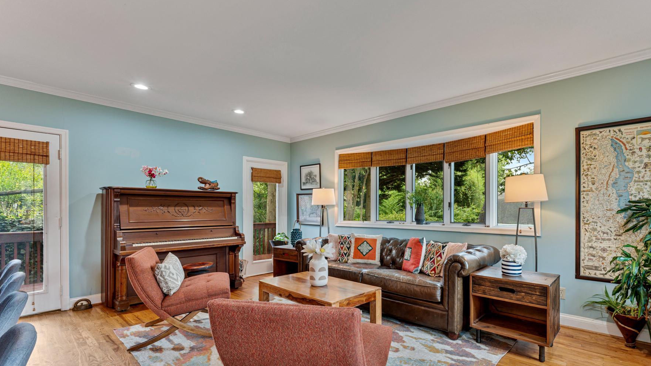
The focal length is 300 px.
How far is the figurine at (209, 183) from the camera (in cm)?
435.3
